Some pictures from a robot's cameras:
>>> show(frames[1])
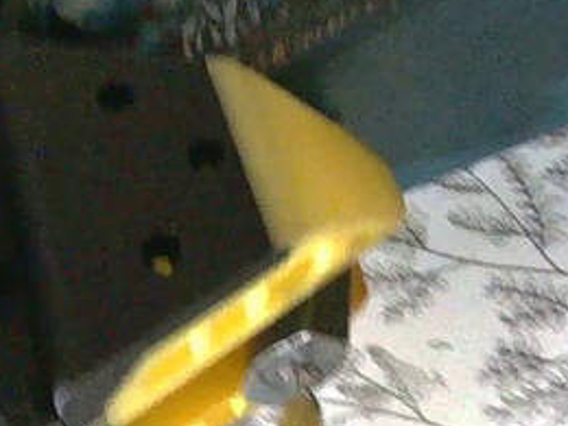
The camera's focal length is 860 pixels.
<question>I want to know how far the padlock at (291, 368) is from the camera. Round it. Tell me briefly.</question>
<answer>It's roughly 6 inches from the lens.</answer>
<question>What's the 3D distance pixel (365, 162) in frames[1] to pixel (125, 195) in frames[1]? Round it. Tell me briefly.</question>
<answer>About 2 inches.</answer>
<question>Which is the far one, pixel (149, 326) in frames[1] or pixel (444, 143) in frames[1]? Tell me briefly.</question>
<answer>Looks like pixel (444, 143) in frames[1].</answer>
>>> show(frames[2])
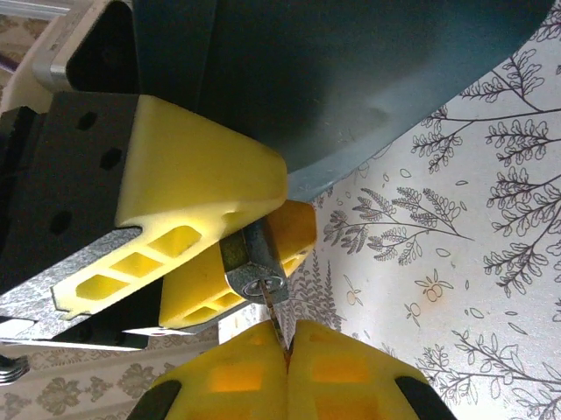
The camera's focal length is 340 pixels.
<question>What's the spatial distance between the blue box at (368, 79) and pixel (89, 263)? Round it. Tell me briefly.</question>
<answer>It's about 3 inches.</answer>
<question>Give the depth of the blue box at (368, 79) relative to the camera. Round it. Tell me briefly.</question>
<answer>Close to 3 inches.</answer>
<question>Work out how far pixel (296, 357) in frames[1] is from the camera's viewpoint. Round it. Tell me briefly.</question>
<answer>Around 6 inches.</answer>
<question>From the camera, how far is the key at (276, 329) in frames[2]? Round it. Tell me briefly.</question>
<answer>Around 3 inches.</answer>
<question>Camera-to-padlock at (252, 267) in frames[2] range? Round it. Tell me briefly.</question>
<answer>Estimated at 3 inches.</answer>
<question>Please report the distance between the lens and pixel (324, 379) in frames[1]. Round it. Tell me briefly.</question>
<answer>About 6 inches.</answer>
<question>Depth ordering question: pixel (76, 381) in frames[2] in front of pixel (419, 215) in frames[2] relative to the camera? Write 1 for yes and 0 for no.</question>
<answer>0</answer>
